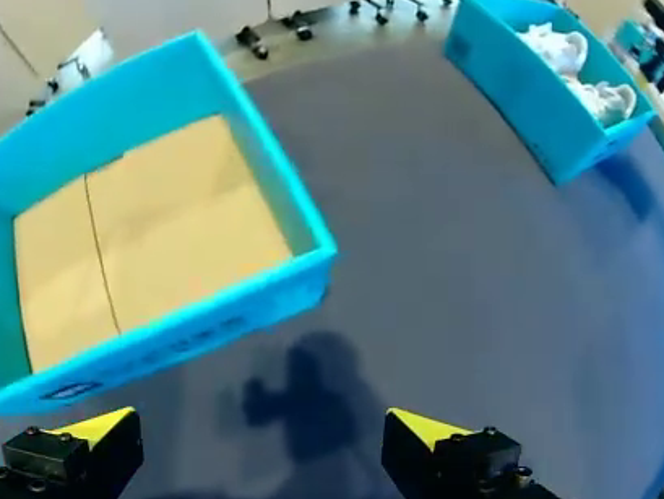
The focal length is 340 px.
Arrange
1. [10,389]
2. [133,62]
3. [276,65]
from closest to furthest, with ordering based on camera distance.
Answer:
[10,389] → [133,62] → [276,65]

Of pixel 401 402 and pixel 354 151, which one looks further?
pixel 354 151

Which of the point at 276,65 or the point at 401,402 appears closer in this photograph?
the point at 401,402

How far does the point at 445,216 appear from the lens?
40.5cm

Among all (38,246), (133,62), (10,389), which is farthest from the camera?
(38,246)

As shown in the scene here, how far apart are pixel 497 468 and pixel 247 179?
0.379m

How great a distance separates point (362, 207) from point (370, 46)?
1.682 metres

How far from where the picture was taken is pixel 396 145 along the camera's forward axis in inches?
17.20

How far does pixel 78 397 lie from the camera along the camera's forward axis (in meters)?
0.262

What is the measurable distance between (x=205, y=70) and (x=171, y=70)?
0.138ft

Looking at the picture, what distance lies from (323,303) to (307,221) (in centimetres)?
14.1

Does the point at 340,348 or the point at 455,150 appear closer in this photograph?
the point at 340,348

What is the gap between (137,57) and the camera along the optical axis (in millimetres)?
285

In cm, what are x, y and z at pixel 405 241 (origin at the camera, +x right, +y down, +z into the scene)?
(8.4, -1.0, 38.7)

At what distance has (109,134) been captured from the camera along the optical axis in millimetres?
348

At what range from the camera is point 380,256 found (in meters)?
0.378

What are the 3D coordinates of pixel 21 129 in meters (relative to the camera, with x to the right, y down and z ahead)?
(-0.336, -0.153, 0.252)

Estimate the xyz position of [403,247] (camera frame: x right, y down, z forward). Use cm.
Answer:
(8.1, -0.3, 38.4)

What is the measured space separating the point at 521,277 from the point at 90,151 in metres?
0.571

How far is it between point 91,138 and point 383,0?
222.3cm

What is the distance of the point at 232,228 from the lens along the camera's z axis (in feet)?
1.206

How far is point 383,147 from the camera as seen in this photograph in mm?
434

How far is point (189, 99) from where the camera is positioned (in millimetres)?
376
